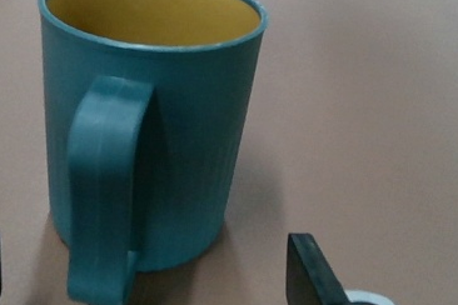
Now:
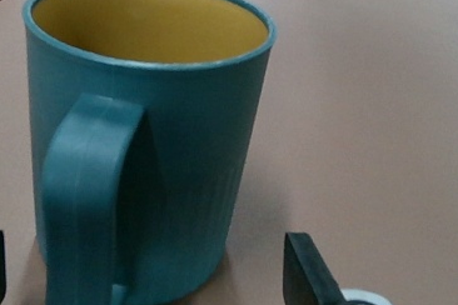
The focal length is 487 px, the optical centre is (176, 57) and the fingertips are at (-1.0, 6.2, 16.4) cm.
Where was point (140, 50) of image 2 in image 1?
[147, 35]
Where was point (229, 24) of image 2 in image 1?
[225, 12]
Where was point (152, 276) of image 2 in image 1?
[159, 242]
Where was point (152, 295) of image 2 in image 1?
[160, 260]
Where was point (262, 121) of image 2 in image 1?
[254, 103]
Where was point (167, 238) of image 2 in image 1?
[173, 206]
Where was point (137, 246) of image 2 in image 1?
[147, 214]
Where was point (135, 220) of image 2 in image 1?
[145, 190]
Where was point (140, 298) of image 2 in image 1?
[150, 262]
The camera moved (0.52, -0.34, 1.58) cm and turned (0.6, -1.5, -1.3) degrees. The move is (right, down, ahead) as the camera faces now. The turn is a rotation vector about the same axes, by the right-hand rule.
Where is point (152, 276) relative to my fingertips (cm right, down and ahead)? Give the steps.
Same point in image 1: (159, 242)
Lens distortion: small
With the camera's turn undone = (159, 242) rotated by (-0.6, 1.5, 1.3) degrees = (167, 247)
Disparity in y = 247 − 276 = -29 px
Pixels from centre = 247 − 57 = 190 px
Depth = (focal length × move down − pixels from centre × move ahead) ÷ disparity = (487 × (-0.34) − 190 × 1.58) ÷ (-29) = (-165.58 − 300.2) ÷ (-29) = -465.78 ÷ (-29) = 16.1 cm
Right of the camera = (x − centre x) × depth ÷ focal length = (152 − 176) × 16.1 ÷ 487 = -0.8 cm
Down from the camera = (y − centre y) × depth ÷ focal length = (276 − 57) × 16.1 ÷ 487 = 7.2 cm
From the fingertips = (right, down, depth) − fingertips = (-0.8, 7.2, 16.1) − (-1.0, 6.2, 16.4) = (0.2, 1.0, -0.3) cm
Between the fingers? maybe
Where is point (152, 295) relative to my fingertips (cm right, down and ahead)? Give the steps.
Same point in image 1: (160, 260)
Lens distortion: small
With the camera's turn undone = (160, 260) rotated by (-0.6, 1.5, 1.3) degrees = (168, 266)
Disparity in y = 266 − 295 = -29 px
Pixels from centre = 266 − 57 = 209 px
Depth = (focal length × move down − pixels from centre × move ahead) ÷ disparity = (487 × (-0.34) − 209 × 1.58) ÷ (-29) = (-165.58 − 330.22) ÷ (-29) = -495.8 ÷ (-29) = 17.1 cm
Right of the camera = (x − centre x) × depth ÷ focal length = (152 − 176) × 17.1 ÷ 487 = -0.8 cm
Down from the camera = (y − centre y) × depth ÷ focal length = (295 − 57) × 17.1 ÷ 487 = 8.4 cm
From the fingertips = (right, down, depth) − fingertips = (-0.8, 8.4, 17.1) − (-1.0, 6.2, 16.4) = (0.2, 2.2, 0.7) cm
Between the fingers? no
